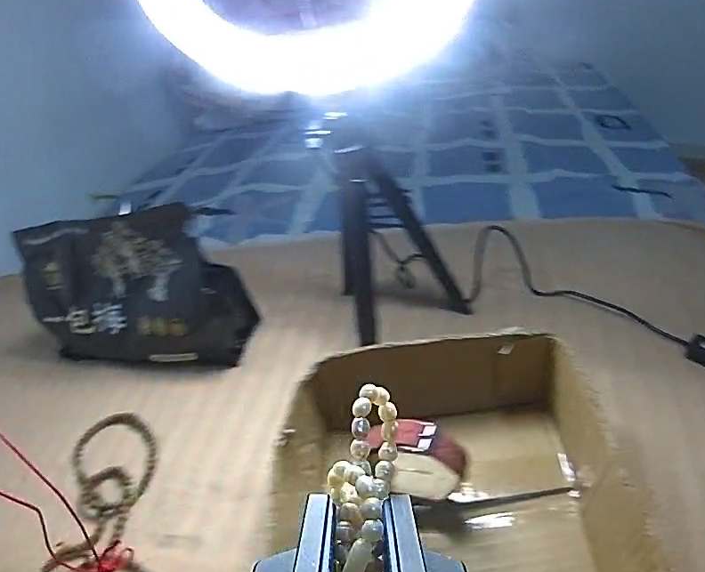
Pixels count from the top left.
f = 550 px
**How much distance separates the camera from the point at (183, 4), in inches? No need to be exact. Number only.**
14

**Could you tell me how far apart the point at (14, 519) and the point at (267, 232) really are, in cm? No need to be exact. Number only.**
46

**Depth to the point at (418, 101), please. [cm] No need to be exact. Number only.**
110

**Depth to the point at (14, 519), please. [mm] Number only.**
351

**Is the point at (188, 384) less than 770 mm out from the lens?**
yes

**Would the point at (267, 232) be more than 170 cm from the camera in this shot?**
no

